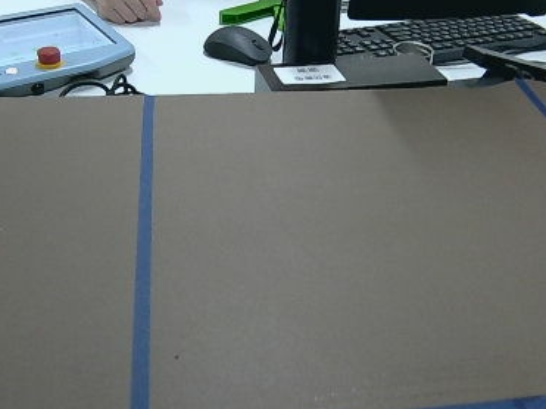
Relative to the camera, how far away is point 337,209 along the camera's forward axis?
0.560 metres

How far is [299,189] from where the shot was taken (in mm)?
573

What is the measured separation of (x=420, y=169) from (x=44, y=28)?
0.557 m

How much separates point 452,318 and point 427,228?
94 mm

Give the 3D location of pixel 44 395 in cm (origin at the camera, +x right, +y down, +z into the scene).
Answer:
(-13.0, 10.8, 39.6)

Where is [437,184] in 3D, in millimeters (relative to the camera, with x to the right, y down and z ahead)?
(147, -18, 604)

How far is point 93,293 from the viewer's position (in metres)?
0.457

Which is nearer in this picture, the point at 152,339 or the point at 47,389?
the point at 47,389

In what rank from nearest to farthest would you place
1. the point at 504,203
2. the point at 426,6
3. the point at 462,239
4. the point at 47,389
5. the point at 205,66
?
the point at 47,389 < the point at 462,239 < the point at 504,203 < the point at 426,6 < the point at 205,66

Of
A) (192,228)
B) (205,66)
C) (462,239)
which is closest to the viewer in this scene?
(192,228)

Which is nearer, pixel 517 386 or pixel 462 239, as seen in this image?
pixel 517 386

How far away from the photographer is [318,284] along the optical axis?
491 millimetres

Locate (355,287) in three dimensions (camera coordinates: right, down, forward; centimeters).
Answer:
(5.9, 6.0, 49.3)

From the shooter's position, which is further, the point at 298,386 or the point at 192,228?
the point at 192,228

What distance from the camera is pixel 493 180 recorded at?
62.1 cm

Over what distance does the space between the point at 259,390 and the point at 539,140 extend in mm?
428

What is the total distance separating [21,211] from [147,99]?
0.189 m

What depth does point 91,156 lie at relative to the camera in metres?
0.569

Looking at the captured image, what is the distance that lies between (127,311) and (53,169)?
0.531 feet

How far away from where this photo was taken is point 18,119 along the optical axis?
1.955 ft

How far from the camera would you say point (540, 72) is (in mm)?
849

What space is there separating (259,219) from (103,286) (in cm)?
13.4

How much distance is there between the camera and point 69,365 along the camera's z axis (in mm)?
412
